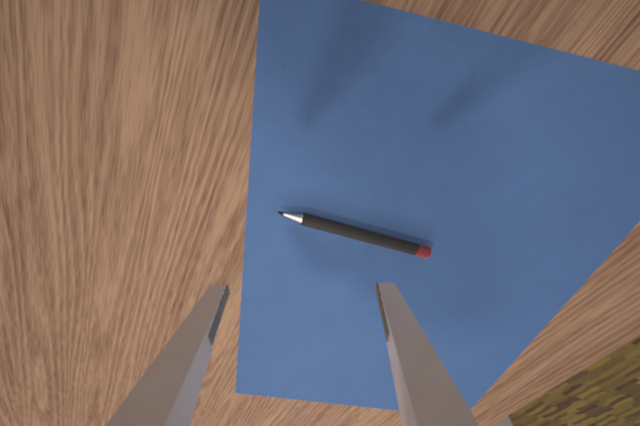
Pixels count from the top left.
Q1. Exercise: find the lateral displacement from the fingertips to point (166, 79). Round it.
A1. left by 0.08m

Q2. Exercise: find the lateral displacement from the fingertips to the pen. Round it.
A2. right by 0.04m

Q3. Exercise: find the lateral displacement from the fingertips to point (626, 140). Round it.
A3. right by 0.21m

